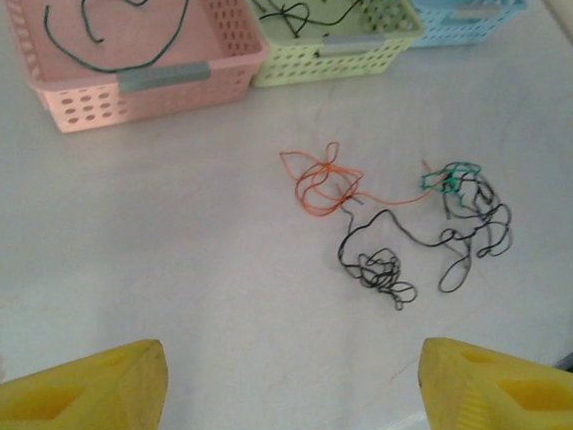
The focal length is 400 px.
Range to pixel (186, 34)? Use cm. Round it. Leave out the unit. 45
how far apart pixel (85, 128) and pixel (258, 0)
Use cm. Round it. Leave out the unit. 28
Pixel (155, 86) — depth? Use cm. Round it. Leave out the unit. 34
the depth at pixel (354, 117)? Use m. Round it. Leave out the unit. 0.49
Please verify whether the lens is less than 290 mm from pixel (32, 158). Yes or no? No
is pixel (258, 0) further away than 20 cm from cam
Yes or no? Yes
